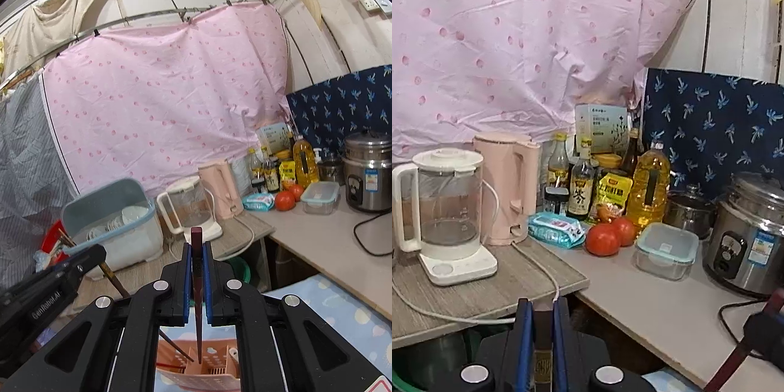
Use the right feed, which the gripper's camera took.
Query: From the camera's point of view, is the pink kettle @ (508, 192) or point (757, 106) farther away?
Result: It would be point (757, 106).
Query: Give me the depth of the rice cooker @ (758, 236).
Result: About 70.7cm.
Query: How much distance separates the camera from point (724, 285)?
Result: I'd say 78.8cm.
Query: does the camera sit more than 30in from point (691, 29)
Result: Yes
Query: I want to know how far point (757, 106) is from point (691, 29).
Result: ~43.5cm
